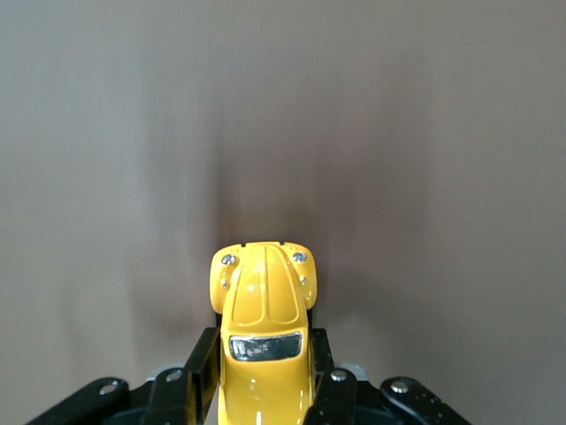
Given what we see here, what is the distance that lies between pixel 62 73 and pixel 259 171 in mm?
93

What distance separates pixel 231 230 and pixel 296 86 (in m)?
0.074

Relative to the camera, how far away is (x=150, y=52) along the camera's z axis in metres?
0.147

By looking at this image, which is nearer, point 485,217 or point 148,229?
point 148,229

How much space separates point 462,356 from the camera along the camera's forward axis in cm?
19.0

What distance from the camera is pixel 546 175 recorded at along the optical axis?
0.594ft

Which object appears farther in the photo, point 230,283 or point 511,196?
point 511,196

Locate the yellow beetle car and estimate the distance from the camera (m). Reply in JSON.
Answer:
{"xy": [263, 341], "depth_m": 0.139}

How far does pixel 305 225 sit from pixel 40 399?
0.152 m

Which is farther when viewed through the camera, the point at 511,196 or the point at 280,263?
the point at 511,196

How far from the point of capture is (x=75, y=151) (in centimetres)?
14.9

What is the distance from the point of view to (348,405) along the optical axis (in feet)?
0.315

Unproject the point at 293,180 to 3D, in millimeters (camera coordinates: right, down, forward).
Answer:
(4, -17, 164)

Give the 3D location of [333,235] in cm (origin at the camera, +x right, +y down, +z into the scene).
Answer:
(2.4, 0.9, 17.0)

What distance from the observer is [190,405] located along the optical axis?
4.12 inches

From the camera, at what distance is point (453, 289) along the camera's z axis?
0.183 metres

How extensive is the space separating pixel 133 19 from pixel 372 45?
0.349ft

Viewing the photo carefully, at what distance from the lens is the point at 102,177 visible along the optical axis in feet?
0.499
